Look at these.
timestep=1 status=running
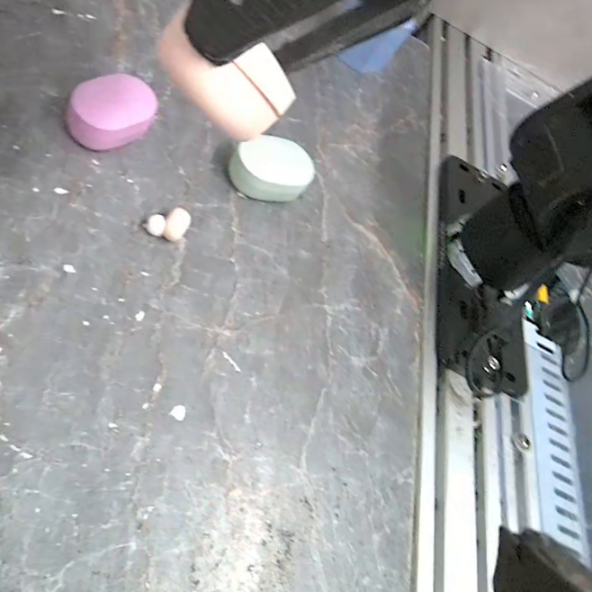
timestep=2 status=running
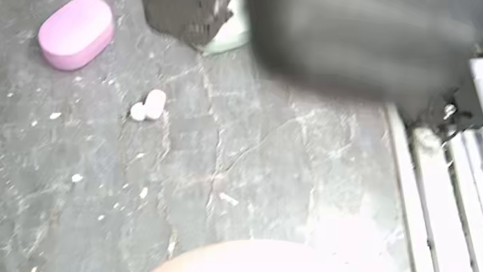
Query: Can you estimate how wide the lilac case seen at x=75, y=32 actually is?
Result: 6.1cm.
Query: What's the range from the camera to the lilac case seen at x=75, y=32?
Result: 35.7cm.
